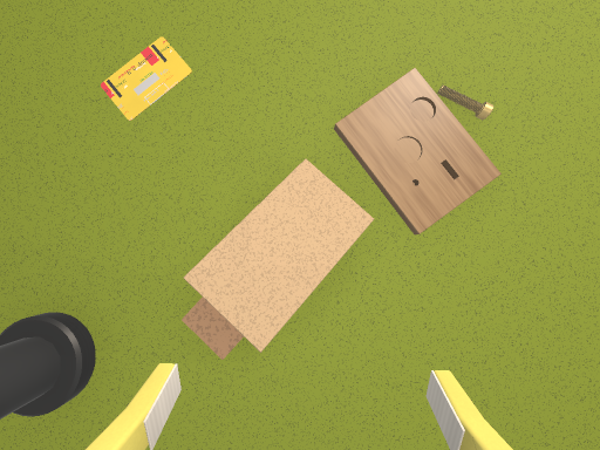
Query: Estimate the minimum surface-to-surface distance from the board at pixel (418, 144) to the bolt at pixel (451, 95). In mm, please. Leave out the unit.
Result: 5
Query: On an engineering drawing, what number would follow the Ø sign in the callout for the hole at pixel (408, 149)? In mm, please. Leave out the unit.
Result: 27
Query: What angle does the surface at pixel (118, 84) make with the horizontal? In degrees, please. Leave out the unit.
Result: 0
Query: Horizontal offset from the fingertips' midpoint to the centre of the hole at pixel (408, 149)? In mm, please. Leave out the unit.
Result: 184
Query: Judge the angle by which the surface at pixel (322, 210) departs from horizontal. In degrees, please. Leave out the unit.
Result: 13
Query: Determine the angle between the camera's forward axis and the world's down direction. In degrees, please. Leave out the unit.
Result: 5
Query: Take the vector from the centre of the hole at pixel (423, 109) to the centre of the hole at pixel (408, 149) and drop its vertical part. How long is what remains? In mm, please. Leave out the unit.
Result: 44
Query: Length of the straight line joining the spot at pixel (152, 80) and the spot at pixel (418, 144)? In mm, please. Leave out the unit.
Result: 287
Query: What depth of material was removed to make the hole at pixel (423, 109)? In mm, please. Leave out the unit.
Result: 5
